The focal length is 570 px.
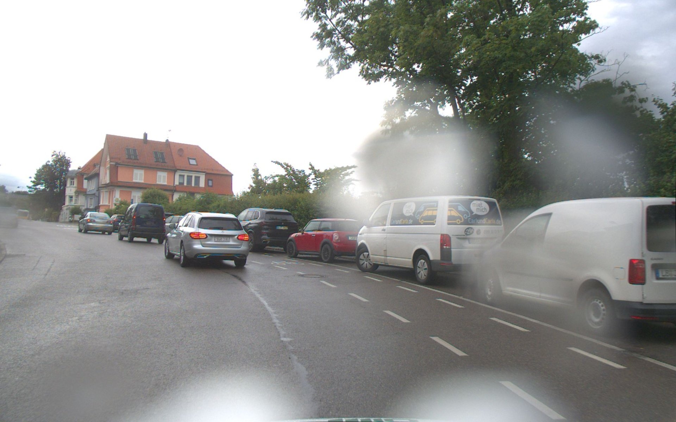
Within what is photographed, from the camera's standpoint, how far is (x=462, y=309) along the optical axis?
979 centimetres

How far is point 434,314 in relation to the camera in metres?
9.27

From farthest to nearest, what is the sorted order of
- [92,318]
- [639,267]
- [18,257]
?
[18,257]
[92,318]
[639,267]

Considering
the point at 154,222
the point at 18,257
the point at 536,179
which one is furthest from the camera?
the point at 154,222

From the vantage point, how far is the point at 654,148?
1209 centimetres

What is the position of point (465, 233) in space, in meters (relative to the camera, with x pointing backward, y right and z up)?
(-12.62, 2.71, -0.55)

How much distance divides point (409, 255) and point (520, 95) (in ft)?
19.7

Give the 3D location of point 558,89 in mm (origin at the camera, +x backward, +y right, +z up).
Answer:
(-15499, 5871, 3080)

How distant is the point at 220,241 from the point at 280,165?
2318cm

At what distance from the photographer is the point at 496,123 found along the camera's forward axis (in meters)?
18.4

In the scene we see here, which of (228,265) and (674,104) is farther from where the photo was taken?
(228,265)

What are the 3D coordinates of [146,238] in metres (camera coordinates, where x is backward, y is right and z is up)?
(-26.99, -9.36, -1.40)

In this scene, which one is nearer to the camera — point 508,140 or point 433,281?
point 433,281

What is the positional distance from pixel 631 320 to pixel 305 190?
29940 mm

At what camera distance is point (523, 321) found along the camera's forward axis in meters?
8.85

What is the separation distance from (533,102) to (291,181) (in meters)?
22.2

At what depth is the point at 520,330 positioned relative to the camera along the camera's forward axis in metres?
8.08

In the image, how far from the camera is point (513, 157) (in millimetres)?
17836

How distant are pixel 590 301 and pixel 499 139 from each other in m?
10.1

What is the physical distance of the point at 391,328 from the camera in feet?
26.3

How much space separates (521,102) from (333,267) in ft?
23.7

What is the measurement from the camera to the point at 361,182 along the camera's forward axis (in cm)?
3564

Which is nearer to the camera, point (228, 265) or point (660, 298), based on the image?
point (660, 298)
